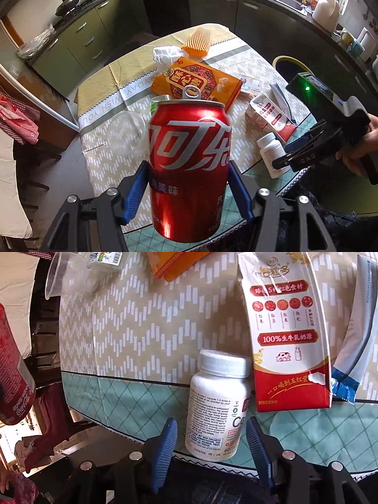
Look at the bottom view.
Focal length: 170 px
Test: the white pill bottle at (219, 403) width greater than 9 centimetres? No
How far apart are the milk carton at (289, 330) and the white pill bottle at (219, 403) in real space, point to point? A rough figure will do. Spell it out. Six centimetres
